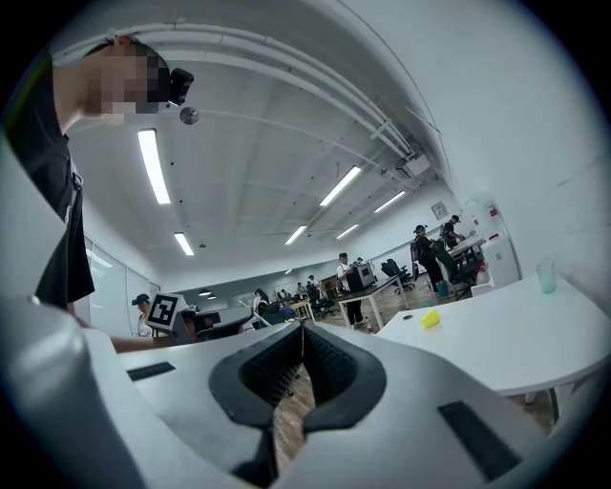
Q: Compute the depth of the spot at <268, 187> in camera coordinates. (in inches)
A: Maybe 128.1 in.
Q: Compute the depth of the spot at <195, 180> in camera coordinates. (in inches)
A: Maybe 91.1 in.
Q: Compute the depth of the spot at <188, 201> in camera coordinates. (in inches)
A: Maybe 105.3 in.
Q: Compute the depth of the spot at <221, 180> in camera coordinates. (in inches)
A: Maybe 102.6 in.
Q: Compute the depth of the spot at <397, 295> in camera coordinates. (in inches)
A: Maybe 144.5 in.
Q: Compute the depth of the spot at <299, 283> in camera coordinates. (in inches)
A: Maybe 215.0 in.
